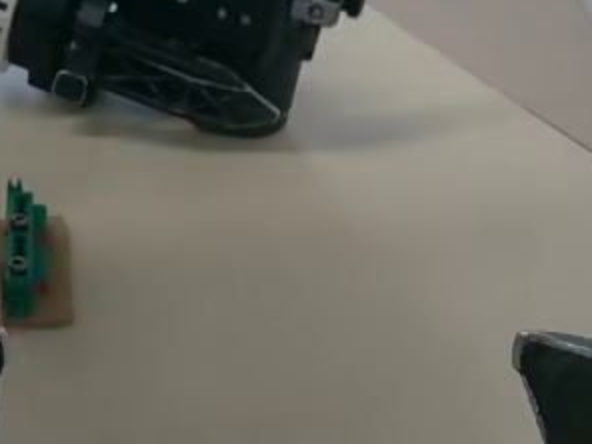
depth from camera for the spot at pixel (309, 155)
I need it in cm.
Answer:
Looks like 33.7 cm.
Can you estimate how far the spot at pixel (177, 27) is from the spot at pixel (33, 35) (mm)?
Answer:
About 56 mm, straight-line.
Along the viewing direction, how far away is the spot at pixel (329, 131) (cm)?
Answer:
I'd estimate 35.8 cm.
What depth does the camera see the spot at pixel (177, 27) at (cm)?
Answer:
That's 31.4 cm.
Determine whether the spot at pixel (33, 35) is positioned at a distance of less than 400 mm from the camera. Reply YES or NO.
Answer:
YES.
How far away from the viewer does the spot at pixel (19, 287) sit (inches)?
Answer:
Looks like 8.6 in.
